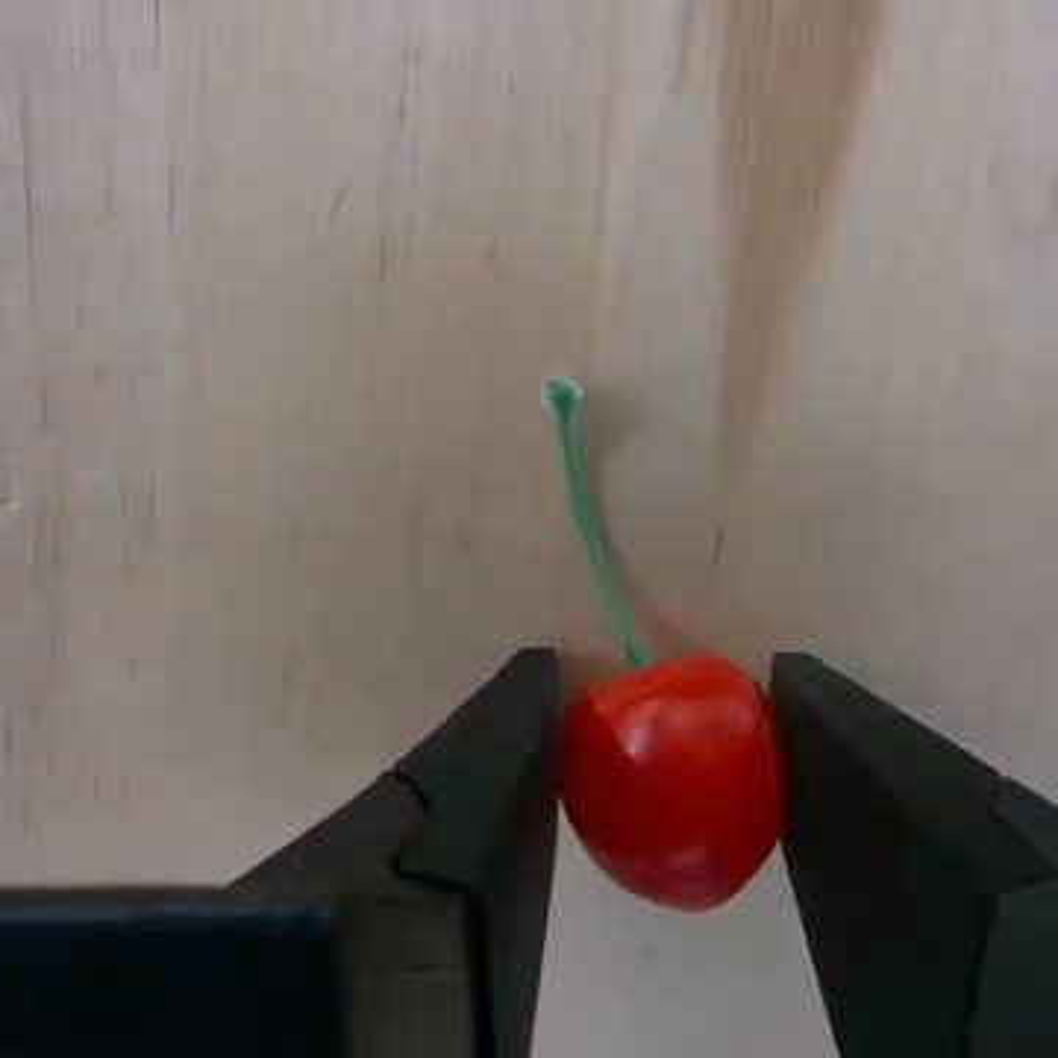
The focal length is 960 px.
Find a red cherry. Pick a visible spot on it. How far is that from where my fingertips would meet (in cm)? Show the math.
Where the fingertips would meet: pixel (683, 705), depth ~ 11.0 cm
Red cherry: pixel (668, 733), depth ~ 9.2 cm
Ahead = object depth - fingertip depth = 9.2 - 11.0 = -1.8 cm
Right of the fingertips ~ -0.3 cm
Down from the fingertips ~ 0.0 cm
Straight-line distance = sqrt(ahead**2 + right**2 + down**2) = sqrt((-1.8)**2 + (-0.3)**2 + 0.0**2) = 1.8 cm
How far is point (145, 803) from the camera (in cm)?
10.6
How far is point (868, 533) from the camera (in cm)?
11.5
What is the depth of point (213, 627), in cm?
10.3
